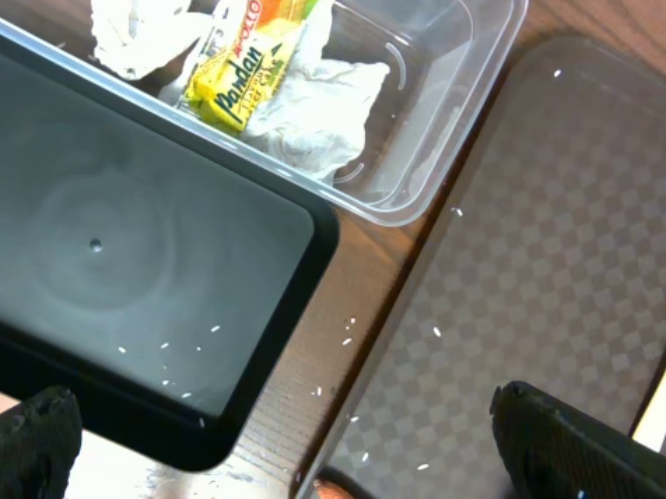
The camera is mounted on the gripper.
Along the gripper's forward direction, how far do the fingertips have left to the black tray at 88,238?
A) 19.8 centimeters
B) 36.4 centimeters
A
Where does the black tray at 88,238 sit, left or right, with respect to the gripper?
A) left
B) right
A
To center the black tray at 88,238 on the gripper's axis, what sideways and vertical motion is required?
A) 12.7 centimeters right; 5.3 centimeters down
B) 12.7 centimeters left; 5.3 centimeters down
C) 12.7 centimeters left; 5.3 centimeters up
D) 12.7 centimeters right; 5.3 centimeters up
B
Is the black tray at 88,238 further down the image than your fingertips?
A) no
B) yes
A
